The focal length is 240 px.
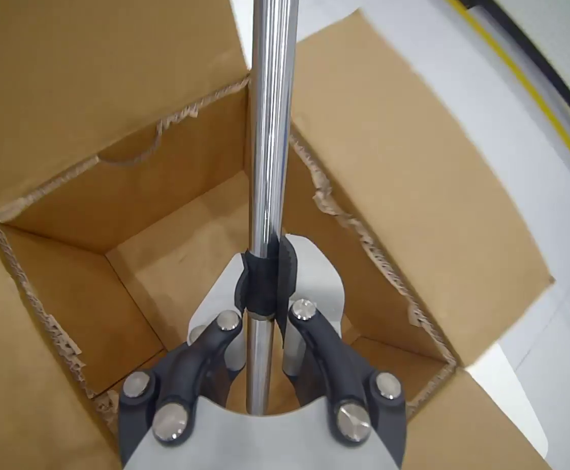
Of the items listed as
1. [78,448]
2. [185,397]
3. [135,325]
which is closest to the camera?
[185,397]

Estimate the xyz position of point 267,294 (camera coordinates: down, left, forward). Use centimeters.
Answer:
(3.0, 0.9, 12.1)

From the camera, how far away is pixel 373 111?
0.218 metres

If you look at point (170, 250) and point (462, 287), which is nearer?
point (462, 287)

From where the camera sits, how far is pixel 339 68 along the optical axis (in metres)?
0.220

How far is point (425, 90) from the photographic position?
0.227 metres

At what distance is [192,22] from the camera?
0.514 ft

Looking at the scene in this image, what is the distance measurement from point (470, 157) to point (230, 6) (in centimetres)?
23.1

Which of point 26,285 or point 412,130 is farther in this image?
point 412,130

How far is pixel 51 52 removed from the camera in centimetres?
12.0

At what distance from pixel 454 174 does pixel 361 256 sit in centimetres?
10.9

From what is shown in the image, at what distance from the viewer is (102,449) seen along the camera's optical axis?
0.459ft

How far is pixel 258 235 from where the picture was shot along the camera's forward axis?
11.0 cm

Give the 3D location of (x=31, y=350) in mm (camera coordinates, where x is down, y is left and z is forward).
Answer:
(75, 164, 141)

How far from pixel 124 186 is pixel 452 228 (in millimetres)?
296

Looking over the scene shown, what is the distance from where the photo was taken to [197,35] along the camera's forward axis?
0.539 feet

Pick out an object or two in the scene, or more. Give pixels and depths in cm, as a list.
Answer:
- polished steel rod (272, 128): 9.4 cm

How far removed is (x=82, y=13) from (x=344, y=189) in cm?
19.9
